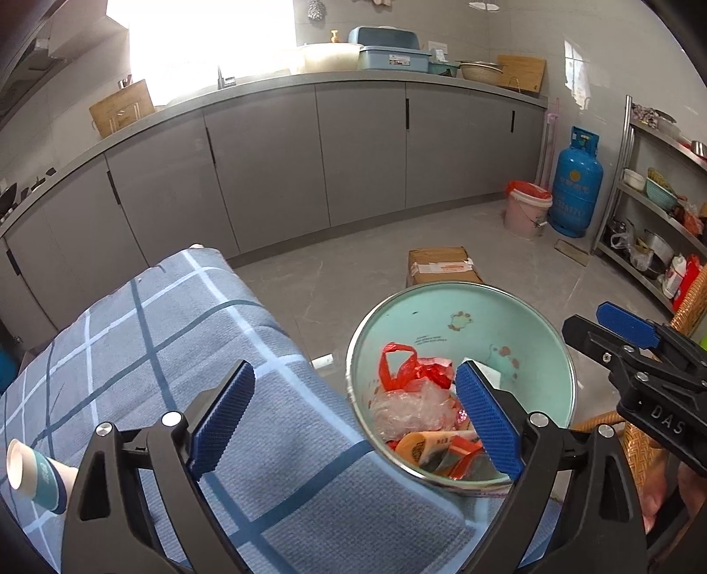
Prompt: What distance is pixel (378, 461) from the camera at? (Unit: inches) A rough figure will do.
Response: 6

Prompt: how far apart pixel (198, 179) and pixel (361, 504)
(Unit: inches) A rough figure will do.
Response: 42

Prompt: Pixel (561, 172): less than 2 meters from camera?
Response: Yes

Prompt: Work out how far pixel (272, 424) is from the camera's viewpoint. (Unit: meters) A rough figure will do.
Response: 0.18

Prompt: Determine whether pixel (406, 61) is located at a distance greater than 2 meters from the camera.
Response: No

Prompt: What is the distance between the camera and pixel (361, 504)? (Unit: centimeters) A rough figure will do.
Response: 13

